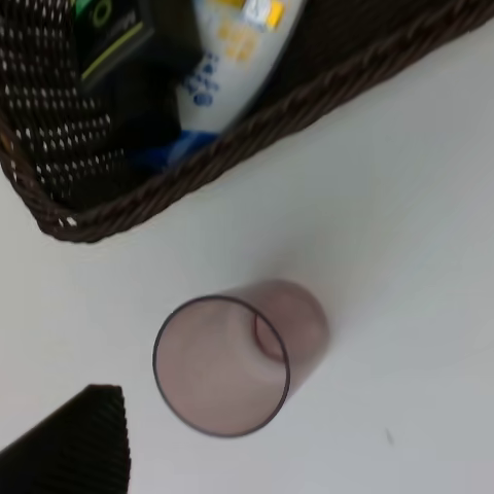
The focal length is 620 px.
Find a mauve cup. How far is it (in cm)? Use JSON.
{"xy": [237, 350], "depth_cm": 38.3}
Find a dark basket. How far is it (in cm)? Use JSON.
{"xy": [76, 184], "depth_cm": 33.6}
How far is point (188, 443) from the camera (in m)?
0.418
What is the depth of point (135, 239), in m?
0.415
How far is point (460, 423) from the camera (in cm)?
36.7
